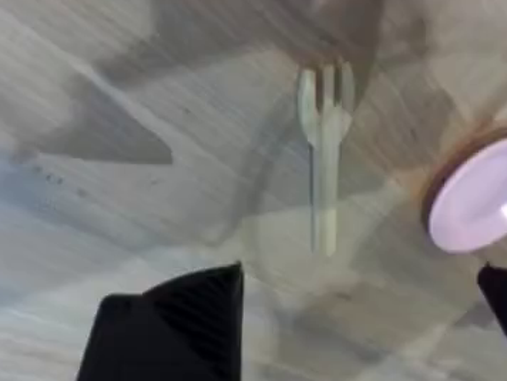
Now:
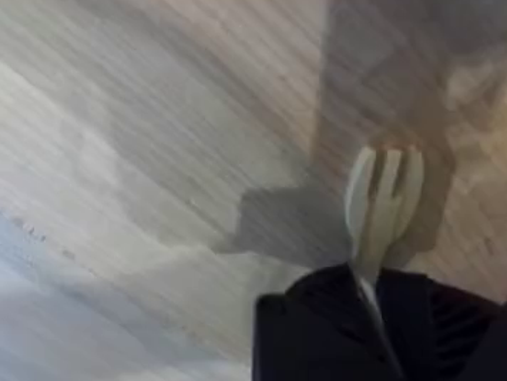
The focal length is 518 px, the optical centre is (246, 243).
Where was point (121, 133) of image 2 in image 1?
[128, 76]
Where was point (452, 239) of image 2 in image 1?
[388, 132]
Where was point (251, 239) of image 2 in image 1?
[237, 155]
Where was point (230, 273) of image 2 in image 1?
[220, 187]
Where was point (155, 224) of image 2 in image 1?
[158, 154]
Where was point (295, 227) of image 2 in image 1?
[271, 140]
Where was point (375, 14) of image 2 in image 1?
out of view
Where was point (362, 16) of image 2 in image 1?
out of view
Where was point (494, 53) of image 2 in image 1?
out of view
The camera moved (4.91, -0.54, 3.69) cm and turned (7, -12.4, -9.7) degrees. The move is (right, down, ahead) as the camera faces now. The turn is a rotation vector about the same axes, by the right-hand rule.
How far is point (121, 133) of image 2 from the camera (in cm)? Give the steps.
Same point in image 1: (128, 76)
Lens distortion: small
Corrected for the turn = (128, 76) rotated by (-7, 12.4, 9.7) degrees = (266, 139)
Parallax in x = 266 - 121 = 145 px
Pixels from centre = 266 - 246 = 20 px
Depth = (focal length * move right - pixels from centre * move ahead) / parallax = (518 * 4.91 - 20 * 3.69) / 145 = (2543.38 - 73.8) / 145 = 2469.58 / 145 = 17.0 cm
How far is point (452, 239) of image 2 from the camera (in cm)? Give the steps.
Same point in image 1: (388, 132)
Lens distortion: small
Corrected for the turn = (388, 132) rotated by (-7, 12.4, 9.7) degrees = (527, 227)
Parallax in x = 527 - 452 = 75 px
Pixels from centre = 527 - 246 = 281 px
Depth = (focal length * move right - pixels from centre * move ahead) / parallax = (518 * 4.91 - 281 * 3.69) / 75 = (2543.38 - 1036.89) / 75 = 1506.49 / 75 = 20.1 cm
